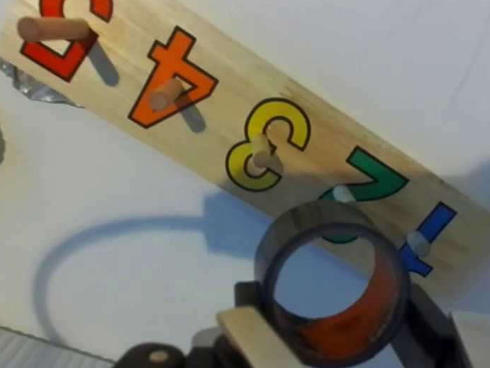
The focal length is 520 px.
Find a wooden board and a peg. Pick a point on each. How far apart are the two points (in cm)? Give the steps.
Wooden board: at (151, 43), depth ≈ 19.7 cm
Peg: at (166, 93), depth ≈ 19.7 cm
Offset in the image plane ≈ 2.0 cm
Depth offset = 19.7 − 19.7 = 0.0 cm
Distance = √(offset in the image plane² + depth offset²) = √(2.0² + 0.0²) = 2.0 cm
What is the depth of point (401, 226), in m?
0.230
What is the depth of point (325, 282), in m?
0.255
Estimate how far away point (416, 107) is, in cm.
21.7
